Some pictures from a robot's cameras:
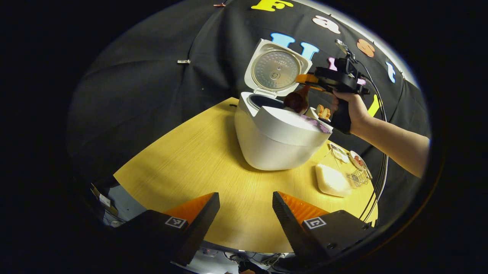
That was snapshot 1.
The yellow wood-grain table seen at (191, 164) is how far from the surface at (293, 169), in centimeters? 32.7 centimetres.
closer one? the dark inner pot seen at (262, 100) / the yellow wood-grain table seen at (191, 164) The yellow wood-grain table.
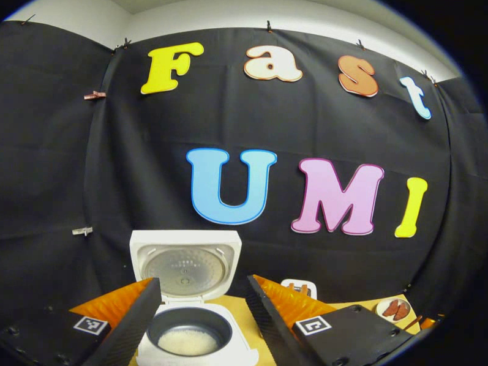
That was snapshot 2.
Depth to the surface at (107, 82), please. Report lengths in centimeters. 70.6 centimetres.
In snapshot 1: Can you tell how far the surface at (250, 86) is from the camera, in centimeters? 42.0 centimetres.
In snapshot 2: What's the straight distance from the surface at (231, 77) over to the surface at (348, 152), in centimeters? 54.0 centimetres.
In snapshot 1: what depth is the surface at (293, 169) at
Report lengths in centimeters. 38.9 centimetres.
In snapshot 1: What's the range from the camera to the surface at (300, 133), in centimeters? 22.5 centimetres.
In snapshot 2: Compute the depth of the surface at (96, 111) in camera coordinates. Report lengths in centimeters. 68.1 centimetres.
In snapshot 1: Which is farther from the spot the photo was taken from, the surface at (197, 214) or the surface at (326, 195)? The surface at (326, 195).
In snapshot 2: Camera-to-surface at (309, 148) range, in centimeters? 66.4 centimetres.
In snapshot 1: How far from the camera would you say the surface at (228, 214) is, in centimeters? 21.2 centimetres.
